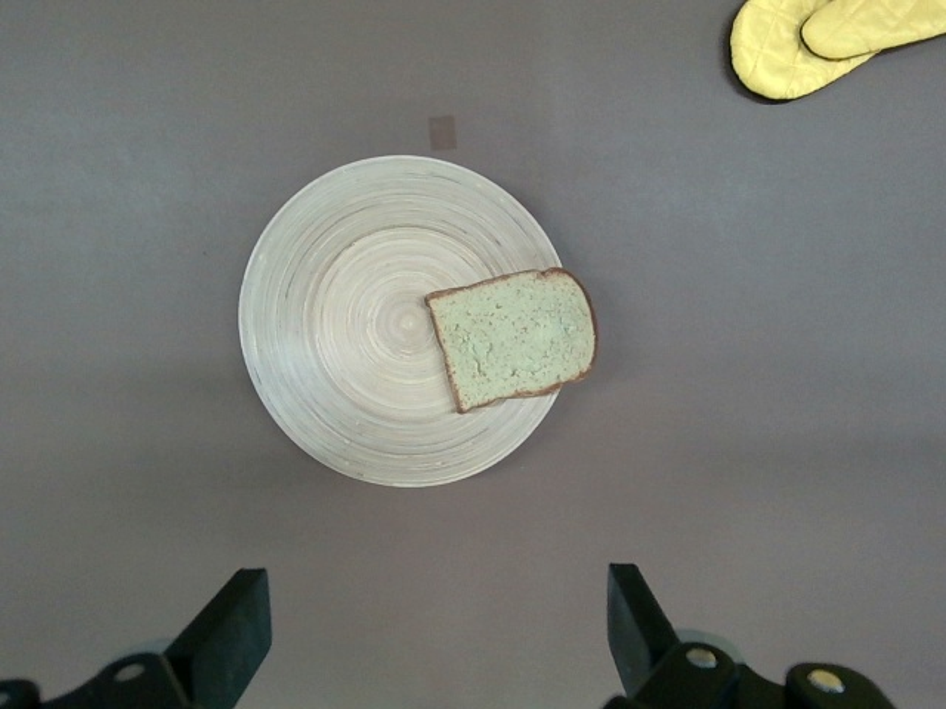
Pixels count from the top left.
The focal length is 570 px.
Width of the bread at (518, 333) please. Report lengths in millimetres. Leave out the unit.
139
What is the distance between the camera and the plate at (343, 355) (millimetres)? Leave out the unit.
550
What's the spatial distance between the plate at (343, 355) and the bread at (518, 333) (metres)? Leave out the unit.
0.17
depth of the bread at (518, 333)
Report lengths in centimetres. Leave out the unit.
51
